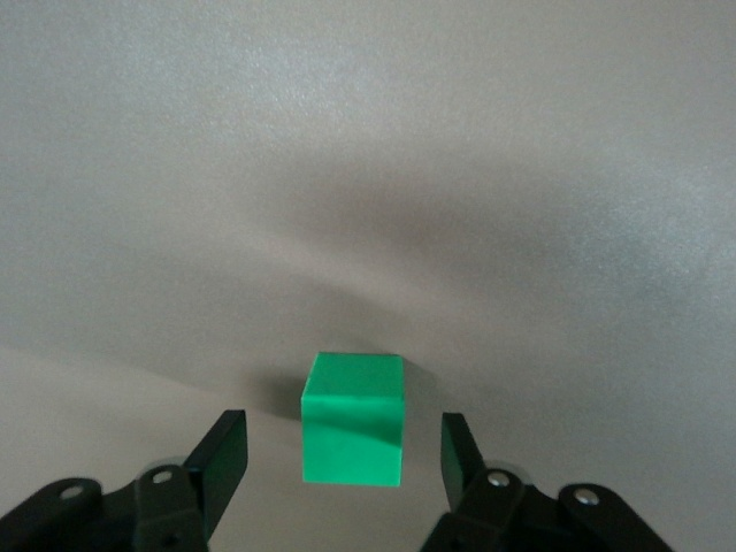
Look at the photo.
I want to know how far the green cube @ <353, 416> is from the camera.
Approximately 13.8 cm.
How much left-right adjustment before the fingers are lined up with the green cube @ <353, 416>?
Just about 0.5 cm to the right.
